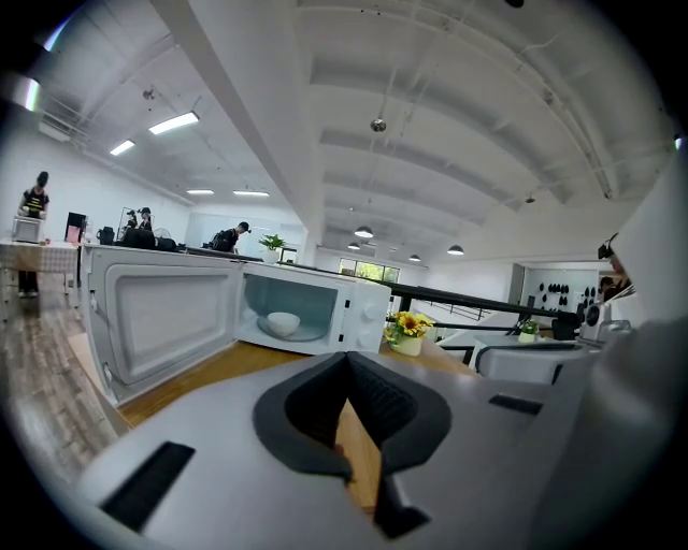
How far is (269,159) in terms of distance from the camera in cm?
154.8

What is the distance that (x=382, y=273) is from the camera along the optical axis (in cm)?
638.4

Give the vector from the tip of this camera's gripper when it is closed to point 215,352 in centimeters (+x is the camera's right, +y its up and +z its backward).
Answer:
(-35.3, -15.4, -23.3)

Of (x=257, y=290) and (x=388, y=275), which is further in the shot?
(x=388, y=275)

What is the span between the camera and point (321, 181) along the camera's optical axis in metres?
4.078

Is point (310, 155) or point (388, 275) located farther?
point (388, 275)

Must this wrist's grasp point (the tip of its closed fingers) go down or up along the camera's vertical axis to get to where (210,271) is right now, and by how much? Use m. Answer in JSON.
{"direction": "up", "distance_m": 0.063}

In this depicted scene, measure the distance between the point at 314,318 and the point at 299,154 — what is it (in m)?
2.698

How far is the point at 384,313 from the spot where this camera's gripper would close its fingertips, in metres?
0.339

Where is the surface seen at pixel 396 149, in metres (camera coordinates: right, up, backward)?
(1.049, 2.566, -2.745)

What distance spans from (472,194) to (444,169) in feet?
4.140

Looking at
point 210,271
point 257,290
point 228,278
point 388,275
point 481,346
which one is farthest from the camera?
point 388,275

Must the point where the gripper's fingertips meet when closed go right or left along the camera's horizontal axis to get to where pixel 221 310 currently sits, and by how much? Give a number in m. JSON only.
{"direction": "left", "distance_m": 0.332}

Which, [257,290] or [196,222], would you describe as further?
[196,222]

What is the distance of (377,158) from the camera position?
3076 mm

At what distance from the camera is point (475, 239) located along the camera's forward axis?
4690mm

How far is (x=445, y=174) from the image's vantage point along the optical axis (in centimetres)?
289.5

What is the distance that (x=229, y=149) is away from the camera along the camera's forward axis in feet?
8.856

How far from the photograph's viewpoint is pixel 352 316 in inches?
17.01

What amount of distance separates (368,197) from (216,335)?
495.7 centimetres

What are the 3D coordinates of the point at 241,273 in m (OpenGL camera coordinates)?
(-0.293, 0.006, -0.417)

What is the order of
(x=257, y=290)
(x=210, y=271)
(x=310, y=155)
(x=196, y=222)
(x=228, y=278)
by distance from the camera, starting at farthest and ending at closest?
1. (x=196, y=222)
2. (x=310, y=155)
3. (x=257, y=290)
4. (x=228, y=278)
5. (x=210, y=271)

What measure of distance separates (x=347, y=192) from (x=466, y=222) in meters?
4.021

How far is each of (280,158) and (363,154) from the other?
7.006 feet

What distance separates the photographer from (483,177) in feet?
8.928

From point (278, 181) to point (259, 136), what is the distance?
2.966 feet

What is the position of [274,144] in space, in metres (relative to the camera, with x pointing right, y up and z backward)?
(-0.787, 1.479, -1.454)
